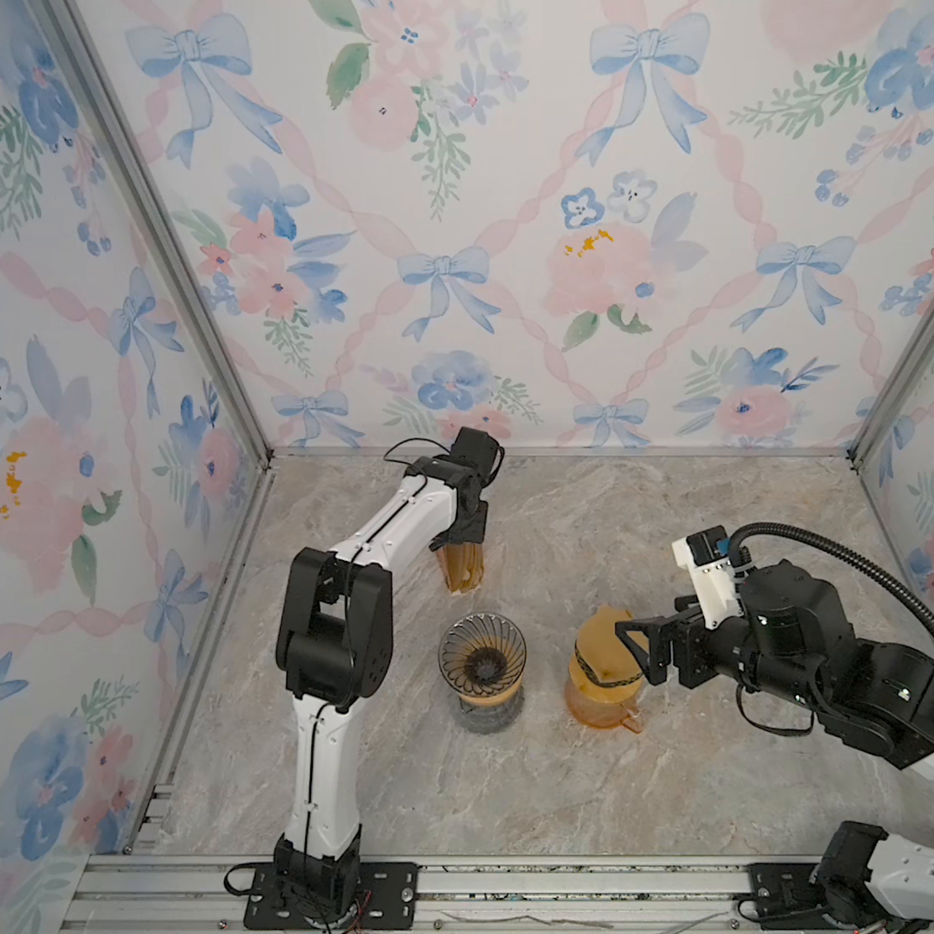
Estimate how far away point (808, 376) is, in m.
1.16
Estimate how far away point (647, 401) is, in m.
1.21
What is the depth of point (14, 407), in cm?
65.3
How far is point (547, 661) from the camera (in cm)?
96.1
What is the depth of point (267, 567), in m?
1.07
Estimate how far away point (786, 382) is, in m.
1.18
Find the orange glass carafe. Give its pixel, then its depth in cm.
(607, 714), 90.0 cm
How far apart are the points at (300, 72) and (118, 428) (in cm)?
52.1
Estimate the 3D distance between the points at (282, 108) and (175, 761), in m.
0.90
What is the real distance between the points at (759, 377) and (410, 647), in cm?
78.8
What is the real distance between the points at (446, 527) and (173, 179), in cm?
65.6
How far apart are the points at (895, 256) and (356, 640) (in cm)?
98.5
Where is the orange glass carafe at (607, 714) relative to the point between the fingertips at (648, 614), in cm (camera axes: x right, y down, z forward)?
-1.9, 17.6, 20.5
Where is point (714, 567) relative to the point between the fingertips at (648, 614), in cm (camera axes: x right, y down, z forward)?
4.0, -6.1, -11.0
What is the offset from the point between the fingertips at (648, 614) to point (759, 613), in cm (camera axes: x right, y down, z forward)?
5.0, -3.1, -19.6
